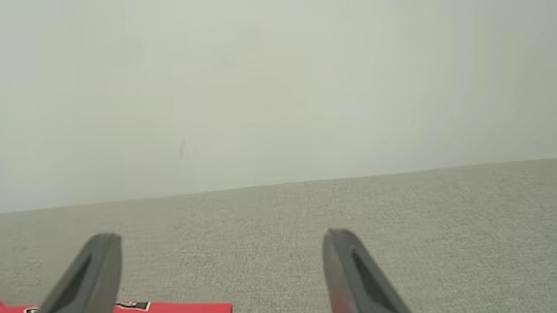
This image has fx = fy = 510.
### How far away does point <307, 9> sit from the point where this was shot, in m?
0.603 m.

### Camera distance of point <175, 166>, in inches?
25.8 in.

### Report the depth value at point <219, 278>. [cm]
32.9 cm.

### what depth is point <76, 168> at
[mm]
656 mm.

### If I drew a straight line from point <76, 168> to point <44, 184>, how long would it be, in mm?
52 mm.

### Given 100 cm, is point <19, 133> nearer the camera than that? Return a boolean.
True

